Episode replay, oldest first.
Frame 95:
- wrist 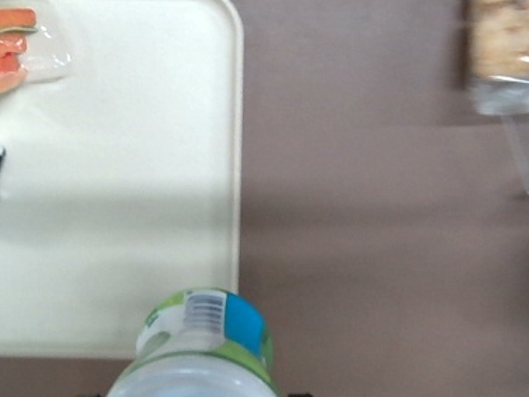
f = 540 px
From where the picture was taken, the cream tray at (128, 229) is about 0.392 meters away.
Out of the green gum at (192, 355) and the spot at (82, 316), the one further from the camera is the spot at (82, 316).
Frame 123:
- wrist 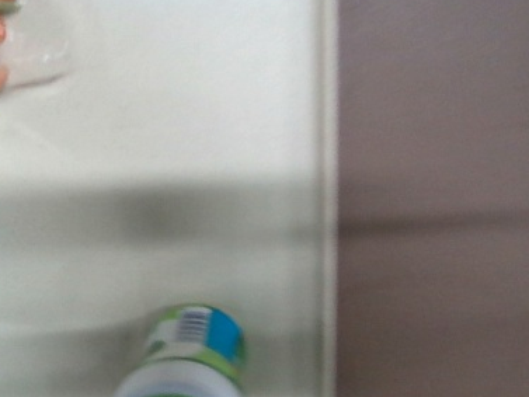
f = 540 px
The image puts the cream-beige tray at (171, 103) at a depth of 0.250 meters.
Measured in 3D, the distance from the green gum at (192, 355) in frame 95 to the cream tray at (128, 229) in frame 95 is 0.263 meters.
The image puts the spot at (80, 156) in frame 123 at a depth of 0.254 meters.
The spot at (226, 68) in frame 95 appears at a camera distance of 0.375 meters.
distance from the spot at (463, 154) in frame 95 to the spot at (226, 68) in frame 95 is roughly 0.179 meters
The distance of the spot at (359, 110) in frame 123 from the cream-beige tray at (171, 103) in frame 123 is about 0.086 meters.
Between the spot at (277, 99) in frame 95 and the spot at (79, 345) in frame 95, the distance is 0.240 meters.
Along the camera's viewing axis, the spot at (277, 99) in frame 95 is 0.382 meters out.
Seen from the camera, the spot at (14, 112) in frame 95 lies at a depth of 0.372 meters.
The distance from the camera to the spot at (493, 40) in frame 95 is 0.346 meters.
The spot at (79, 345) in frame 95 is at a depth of 0.406 meters.
